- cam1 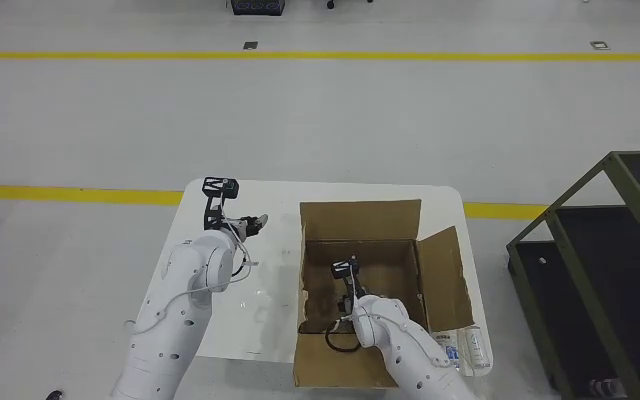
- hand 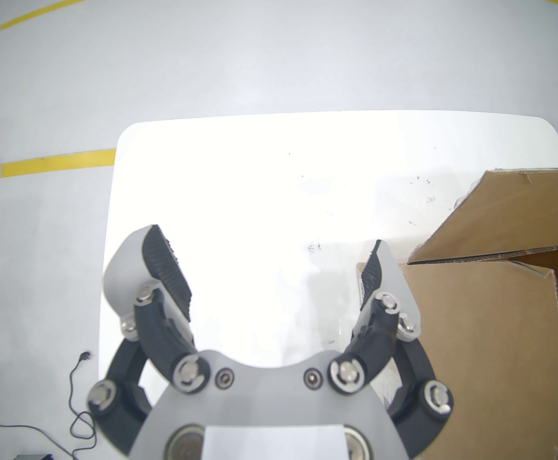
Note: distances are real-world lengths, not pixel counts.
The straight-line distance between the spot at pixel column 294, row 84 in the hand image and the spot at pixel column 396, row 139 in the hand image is 99.0cm.
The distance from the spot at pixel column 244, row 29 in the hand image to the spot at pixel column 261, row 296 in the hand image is 165.2cm.
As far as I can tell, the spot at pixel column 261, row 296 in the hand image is 35.5cm from the camera.
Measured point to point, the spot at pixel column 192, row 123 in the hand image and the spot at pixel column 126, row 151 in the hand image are 15.1cm apart.
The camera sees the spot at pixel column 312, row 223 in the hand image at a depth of 38.9cm.
